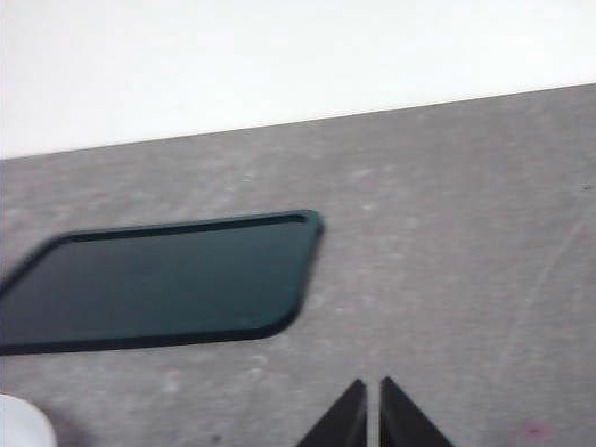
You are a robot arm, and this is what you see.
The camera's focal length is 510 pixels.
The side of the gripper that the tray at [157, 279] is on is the left.
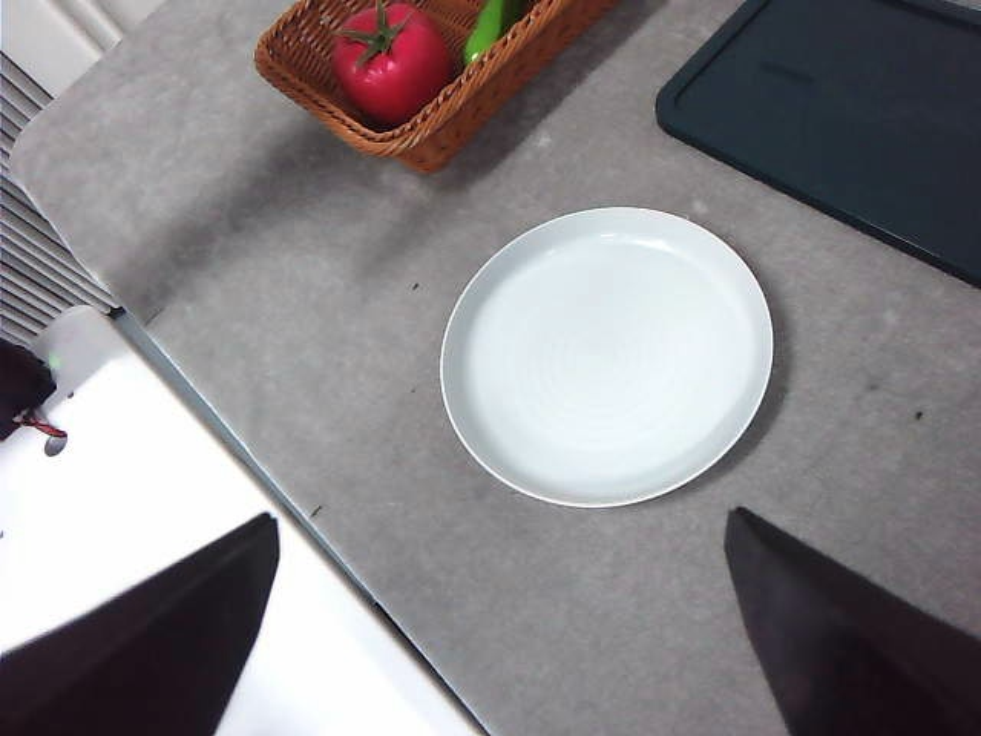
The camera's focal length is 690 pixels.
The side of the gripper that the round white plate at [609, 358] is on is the right.
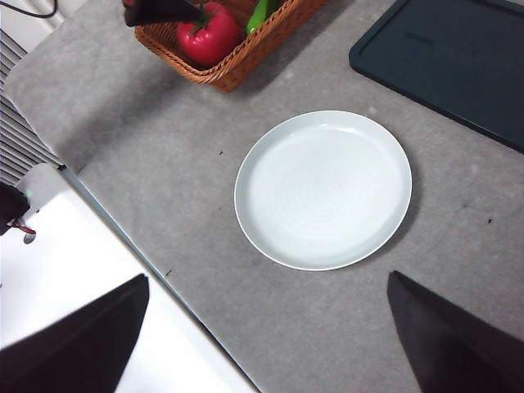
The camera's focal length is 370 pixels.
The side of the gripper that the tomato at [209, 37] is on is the left.
